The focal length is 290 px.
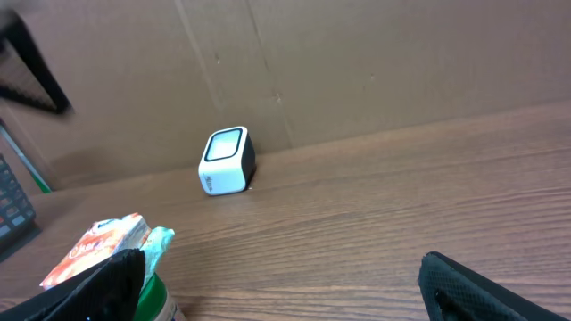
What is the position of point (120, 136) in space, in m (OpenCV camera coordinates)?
(-0.424, -0.058, 0.753)

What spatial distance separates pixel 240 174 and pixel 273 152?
0.16 m

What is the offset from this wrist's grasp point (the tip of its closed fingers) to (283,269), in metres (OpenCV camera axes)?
(0.001, 0.096, 0.247)

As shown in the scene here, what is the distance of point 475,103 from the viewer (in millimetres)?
538

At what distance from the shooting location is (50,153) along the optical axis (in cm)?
83.6

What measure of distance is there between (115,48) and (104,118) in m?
0.19

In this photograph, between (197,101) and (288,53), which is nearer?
(288,53)

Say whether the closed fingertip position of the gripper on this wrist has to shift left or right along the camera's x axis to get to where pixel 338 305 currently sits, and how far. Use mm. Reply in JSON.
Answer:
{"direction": "right", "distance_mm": 55}

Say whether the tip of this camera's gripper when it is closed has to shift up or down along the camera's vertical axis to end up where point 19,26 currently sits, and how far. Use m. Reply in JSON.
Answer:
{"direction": "up", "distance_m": 0.136}

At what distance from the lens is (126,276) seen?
8.6cm

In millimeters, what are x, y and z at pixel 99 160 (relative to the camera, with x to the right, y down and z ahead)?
(-515, 2, 806)

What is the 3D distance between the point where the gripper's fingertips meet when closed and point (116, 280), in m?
0.05

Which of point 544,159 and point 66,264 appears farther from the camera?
point 544,159

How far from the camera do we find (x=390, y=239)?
1.109 feet

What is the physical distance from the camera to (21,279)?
1.596 feet

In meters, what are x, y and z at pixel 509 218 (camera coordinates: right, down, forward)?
(0.251, 0.065, 0.317)

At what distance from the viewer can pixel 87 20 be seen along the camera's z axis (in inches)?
24.59

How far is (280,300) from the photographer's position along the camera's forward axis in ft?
1.00

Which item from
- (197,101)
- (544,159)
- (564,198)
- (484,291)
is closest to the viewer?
(484,291)

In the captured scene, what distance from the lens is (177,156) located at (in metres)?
0.74

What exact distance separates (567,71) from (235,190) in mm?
609

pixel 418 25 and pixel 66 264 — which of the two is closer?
pixel 66 264

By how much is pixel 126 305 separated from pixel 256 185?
464 millimetres

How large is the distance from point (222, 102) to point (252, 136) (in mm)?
103

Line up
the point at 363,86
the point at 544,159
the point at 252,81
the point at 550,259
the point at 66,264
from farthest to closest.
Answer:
the point at 252,81
the point at 363,86
the point at 544,159
the point at 550,259
the point at 66,264

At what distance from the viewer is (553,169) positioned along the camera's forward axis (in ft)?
1.19

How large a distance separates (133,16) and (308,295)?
2.065ft
